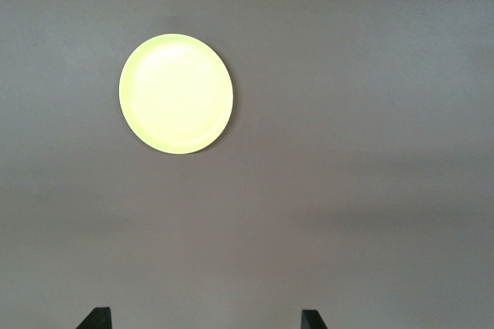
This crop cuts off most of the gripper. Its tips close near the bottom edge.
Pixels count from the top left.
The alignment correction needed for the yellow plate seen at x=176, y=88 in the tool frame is 7.6 centimeters left and 20.0 centimeters up.
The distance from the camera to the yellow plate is 53.2 centimeters.
